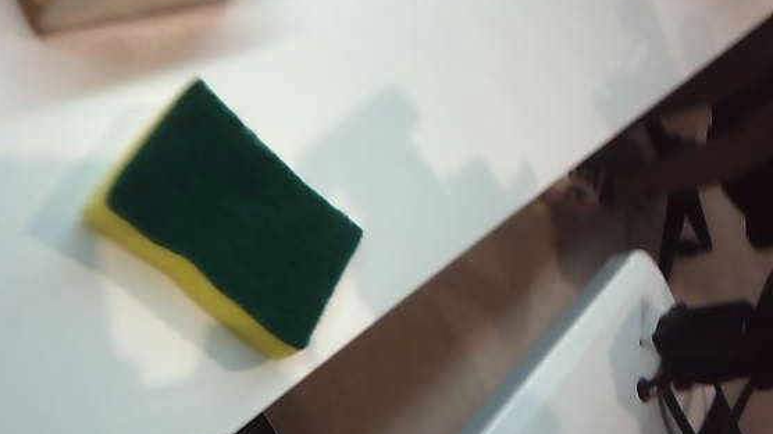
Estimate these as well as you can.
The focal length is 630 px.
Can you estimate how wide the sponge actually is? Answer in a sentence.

Edge to edge, the sponge spans 2.7 in.

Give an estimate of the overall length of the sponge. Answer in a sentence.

Lengthwise, the sponge comes in at around 4.0 in.

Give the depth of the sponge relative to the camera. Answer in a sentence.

The scene depth at the sponge is 10.1 in.

